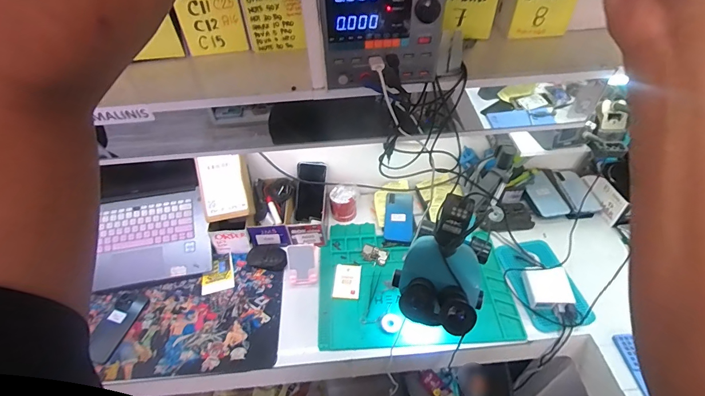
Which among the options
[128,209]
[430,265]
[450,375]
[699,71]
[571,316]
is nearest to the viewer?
[699,71]

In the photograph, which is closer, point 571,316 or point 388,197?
point 571,316

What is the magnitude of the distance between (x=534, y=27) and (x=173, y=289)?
0.95 m

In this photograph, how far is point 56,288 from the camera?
0.18m

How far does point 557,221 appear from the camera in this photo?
3.187 ft

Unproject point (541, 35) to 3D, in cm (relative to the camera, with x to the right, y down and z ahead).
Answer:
(31.2, -26.9, 60.1)

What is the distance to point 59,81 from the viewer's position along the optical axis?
0.19 m

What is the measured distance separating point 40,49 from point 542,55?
0.69 m

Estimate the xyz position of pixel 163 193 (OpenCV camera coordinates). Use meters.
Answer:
(-0.501, -0.013, 0.966)

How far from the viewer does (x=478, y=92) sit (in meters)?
1.30

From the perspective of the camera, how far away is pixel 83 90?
210 millimetres

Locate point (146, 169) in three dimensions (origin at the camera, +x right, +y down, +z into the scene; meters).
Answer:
(-0.587, -0.082, 1.034)

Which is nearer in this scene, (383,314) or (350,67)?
(350,67)

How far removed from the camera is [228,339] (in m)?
0.81

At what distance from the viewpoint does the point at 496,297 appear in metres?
0.86

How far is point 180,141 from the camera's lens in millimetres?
630

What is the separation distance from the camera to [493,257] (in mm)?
926

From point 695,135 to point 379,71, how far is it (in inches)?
12.27

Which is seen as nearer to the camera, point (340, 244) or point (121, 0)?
point (121, 0)

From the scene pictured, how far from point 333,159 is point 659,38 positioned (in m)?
0.86

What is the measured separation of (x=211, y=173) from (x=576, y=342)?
97.2 cm

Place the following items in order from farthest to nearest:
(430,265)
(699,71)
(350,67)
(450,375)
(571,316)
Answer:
(450,375), (571,316), (430,265), (350,67), (699,71)

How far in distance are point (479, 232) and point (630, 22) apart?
0.82 metres
